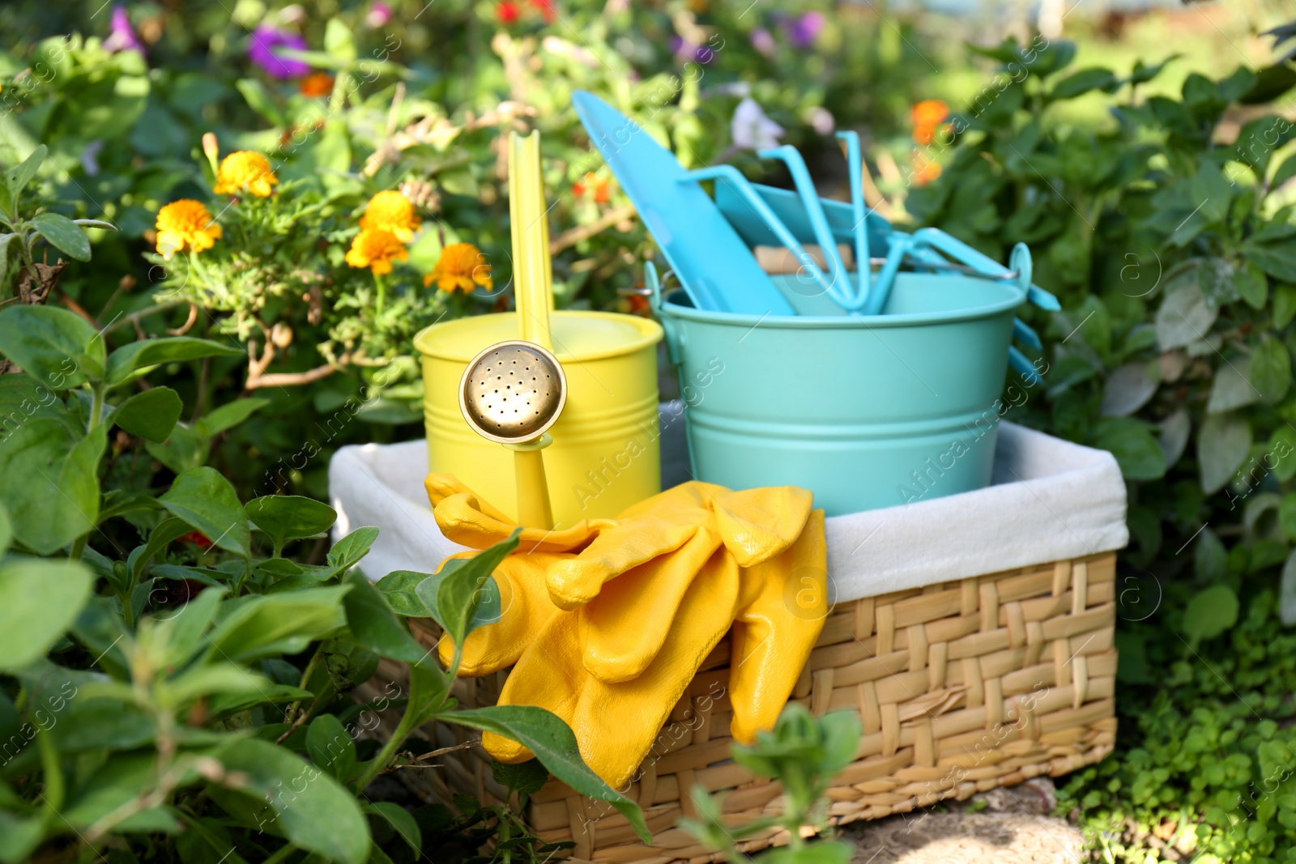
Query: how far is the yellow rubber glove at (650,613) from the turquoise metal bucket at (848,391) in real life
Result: approx 19.1cm
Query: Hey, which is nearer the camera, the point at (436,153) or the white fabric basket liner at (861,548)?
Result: The white fabric basket liner at (861,548) is nearer the lens.
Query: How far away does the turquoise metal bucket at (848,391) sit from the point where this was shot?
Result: It's roughly 96.0cm from the lens.
